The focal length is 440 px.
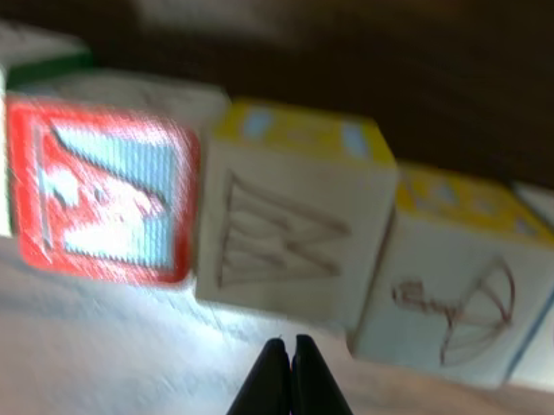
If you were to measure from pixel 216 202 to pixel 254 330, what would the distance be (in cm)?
6.0

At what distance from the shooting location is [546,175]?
0.310 feet

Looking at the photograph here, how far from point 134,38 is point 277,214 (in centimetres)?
5.1

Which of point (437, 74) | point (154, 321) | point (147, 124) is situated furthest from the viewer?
point (154, 321)

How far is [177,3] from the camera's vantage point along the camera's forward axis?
8.7 centimetres

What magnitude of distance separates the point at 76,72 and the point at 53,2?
0.063 ft

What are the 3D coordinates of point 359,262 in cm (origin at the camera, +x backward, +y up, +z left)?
(-7.1, -0.9, -1.3)

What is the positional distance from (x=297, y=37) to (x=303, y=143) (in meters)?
0.030

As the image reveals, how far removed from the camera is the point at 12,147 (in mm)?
64

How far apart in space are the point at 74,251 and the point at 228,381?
0.234 feet

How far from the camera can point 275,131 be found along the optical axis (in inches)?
2.88

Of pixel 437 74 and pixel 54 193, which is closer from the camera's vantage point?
pixel 54 193

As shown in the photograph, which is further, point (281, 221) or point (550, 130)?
point (550, 130)

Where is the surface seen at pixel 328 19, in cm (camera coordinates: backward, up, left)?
(-8.6, 3.7, -1.0)

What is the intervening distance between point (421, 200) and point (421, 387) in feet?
0.233

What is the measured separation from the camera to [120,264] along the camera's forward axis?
0.235 ft

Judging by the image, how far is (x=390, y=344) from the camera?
7.8cm

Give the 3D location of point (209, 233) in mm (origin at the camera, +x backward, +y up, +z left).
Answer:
(-69, -4, 11)

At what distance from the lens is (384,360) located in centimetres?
8.0

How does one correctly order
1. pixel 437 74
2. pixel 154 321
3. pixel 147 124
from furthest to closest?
pixel 154 321, pixel 437 74, pixel 147 124

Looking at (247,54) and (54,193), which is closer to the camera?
(54,193)

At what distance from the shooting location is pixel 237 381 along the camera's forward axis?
0.125m

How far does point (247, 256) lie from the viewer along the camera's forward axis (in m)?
0.071
